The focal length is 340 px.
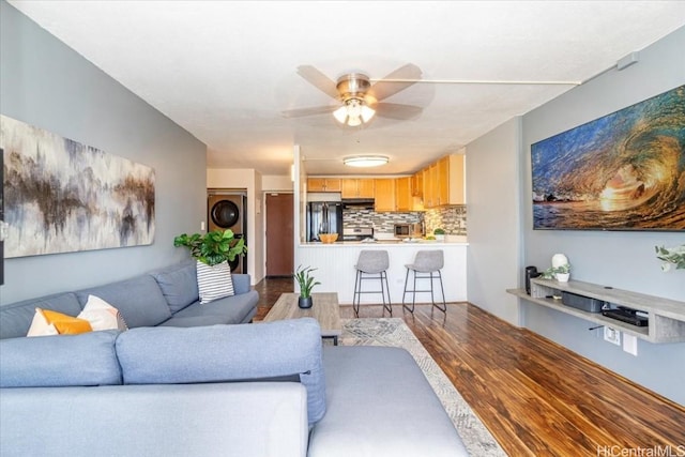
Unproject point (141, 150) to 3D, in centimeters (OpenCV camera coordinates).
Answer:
(-186, -73, 318)

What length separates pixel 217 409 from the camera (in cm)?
101

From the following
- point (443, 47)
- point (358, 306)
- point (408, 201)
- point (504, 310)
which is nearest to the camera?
point (443, 47)

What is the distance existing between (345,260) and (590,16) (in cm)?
384

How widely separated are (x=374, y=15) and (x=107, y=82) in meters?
2.11

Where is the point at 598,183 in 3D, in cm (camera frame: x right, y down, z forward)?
(201, -35, 269)

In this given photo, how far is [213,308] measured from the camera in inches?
119

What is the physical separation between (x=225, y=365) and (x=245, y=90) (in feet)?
8.27

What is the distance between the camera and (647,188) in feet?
7.48

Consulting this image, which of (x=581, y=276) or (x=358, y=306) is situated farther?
(x=358, y=306)

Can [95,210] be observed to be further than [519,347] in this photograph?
No

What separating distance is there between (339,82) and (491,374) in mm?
2541

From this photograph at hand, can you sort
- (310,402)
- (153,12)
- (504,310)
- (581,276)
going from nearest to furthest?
(310,402)
(153,12)
(581,276)
(504,310)

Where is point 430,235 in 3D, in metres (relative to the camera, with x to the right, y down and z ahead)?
(1.62, 0.14, 6.27)

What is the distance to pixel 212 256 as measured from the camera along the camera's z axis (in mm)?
3611

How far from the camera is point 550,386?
7.96 feet

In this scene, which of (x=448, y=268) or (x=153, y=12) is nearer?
(x=153, y=12)

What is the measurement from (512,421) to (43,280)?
290cm

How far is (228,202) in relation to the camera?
6.75 meters

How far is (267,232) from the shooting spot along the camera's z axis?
7.95 metres

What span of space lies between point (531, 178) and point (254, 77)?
9.39 feet

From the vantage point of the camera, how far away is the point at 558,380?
2.53 meters

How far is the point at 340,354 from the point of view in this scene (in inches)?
72.6
